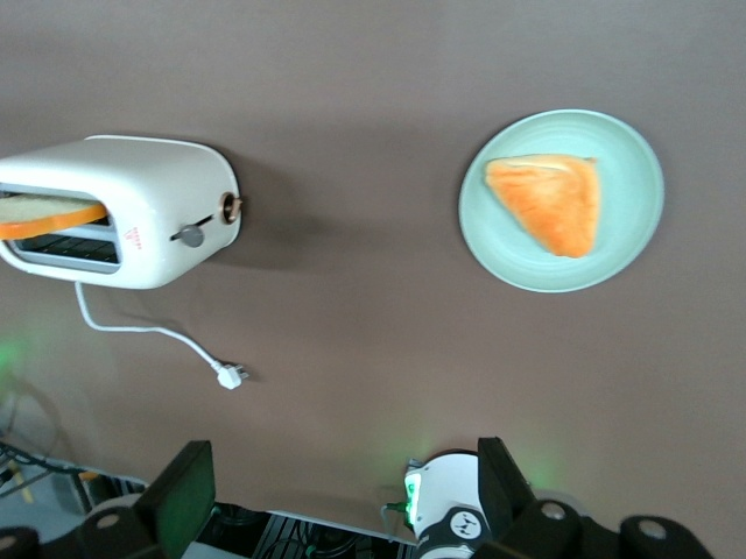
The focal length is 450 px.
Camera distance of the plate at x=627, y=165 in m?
0.454
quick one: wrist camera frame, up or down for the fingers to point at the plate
up
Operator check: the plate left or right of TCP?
right
